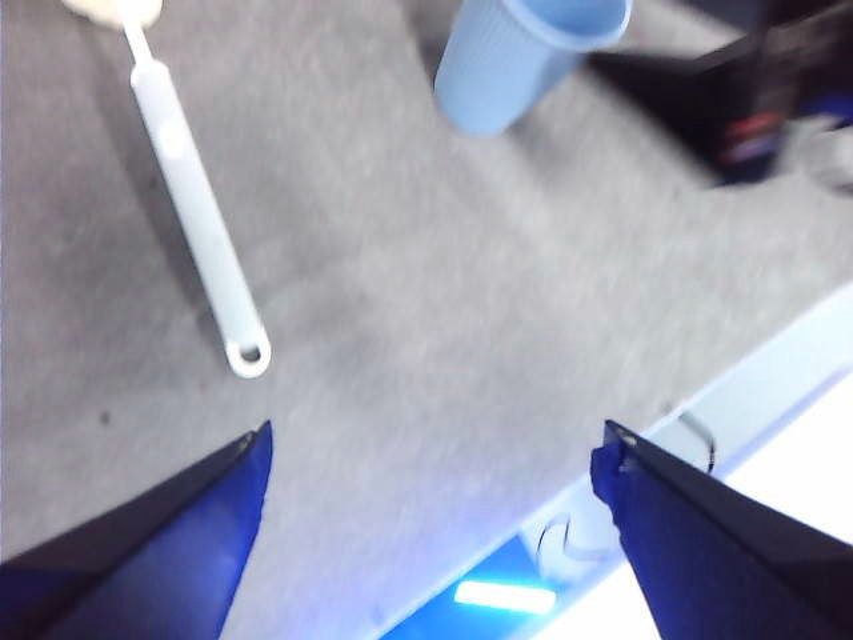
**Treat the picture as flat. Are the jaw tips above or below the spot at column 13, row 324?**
below

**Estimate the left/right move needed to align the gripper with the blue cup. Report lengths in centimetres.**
3.9cm right

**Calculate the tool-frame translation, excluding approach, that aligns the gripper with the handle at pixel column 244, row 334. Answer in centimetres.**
9.5cm left; 3.9cm down

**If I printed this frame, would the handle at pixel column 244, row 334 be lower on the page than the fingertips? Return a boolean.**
false

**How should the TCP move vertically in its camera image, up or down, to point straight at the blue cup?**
up

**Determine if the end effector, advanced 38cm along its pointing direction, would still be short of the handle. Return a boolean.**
false

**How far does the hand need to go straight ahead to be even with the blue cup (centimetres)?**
23.0cm

